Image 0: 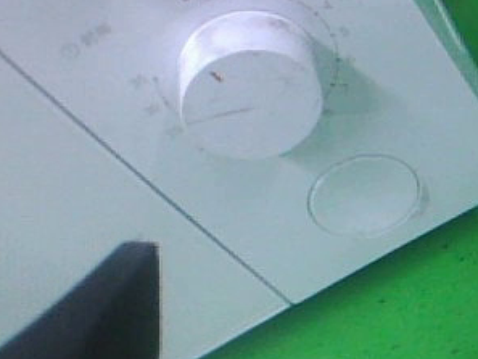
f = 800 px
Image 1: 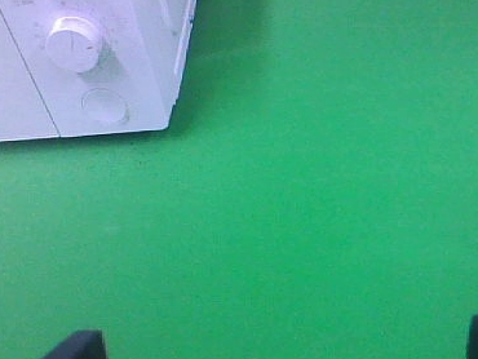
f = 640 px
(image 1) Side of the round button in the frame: left.
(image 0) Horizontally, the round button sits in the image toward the right.
